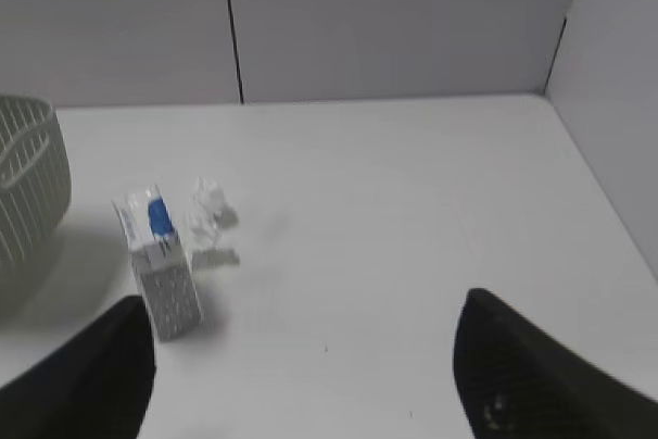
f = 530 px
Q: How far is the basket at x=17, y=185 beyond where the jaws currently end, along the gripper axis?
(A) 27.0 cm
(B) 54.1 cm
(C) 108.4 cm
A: (A) 27.0 cm
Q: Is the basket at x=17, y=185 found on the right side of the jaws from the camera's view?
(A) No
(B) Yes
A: (A) No
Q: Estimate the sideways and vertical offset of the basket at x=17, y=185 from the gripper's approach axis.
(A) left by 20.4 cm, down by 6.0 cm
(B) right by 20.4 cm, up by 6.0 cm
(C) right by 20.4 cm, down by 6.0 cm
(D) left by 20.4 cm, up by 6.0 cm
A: (A) left by 20.4 cm, down by 6.0 cm
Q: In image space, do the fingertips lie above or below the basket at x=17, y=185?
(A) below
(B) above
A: (A) below
